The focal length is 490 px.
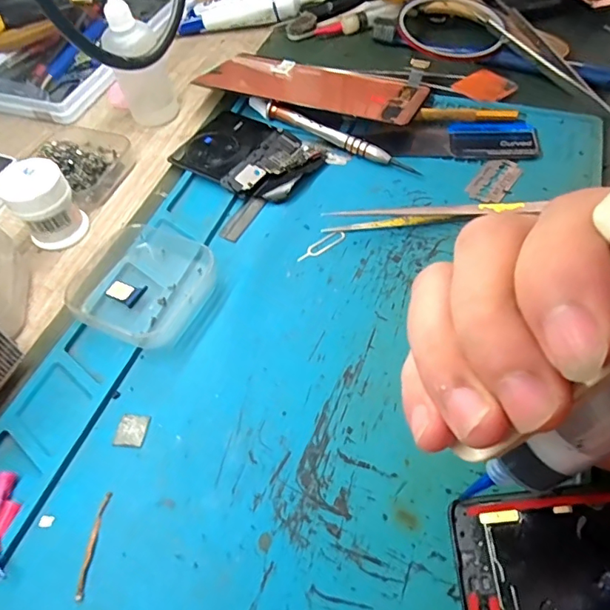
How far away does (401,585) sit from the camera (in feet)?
0.588

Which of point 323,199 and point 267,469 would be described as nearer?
point 267,469

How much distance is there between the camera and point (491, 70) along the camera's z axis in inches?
14.51

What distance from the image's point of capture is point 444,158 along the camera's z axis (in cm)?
31.5

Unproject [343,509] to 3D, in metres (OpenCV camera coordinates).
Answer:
(0.015, 0.082, 0.196)

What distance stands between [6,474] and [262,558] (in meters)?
0.114

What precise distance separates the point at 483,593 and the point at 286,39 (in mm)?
412

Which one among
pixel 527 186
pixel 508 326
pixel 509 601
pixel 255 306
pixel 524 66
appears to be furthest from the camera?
pixel 524 66

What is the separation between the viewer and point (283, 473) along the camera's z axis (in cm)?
20.6

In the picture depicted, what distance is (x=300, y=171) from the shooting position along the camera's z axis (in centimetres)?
30.9

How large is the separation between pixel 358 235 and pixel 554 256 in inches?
7.37

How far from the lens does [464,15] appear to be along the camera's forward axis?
396mm

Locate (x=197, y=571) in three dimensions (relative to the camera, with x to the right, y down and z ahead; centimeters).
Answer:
(-4.1, 10.1, 18.6)

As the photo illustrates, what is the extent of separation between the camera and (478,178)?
0.991ft

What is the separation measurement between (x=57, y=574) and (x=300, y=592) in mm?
94

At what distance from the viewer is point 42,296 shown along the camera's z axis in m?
0.274

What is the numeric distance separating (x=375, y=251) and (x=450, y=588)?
0.164 meters

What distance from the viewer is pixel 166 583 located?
184 millimetres

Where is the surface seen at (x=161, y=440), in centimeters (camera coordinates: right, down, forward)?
(-6.3, 6.0, 21.6)

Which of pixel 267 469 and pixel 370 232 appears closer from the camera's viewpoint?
pixel 267 469

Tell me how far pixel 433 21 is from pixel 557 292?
0.403 metres

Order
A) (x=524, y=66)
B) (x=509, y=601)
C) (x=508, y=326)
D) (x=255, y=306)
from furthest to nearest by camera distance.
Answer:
(x=524, y=66) → (x=255, y=306) → (x=509, y=601) → (x=508, y=326)

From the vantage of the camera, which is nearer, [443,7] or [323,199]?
[323,199]
